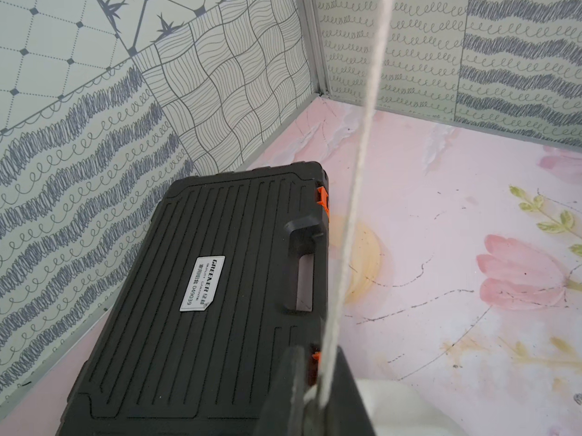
The lateral shift required before the jaws line up with the black ribbed tool case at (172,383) is 5.7 inches to the left.
In the gripper frame, the vertical correction needed to align with the black ribbed tool case is 8.8 inches down.
The black ribbed tool case appears at a camera distance of 12.6 inches.
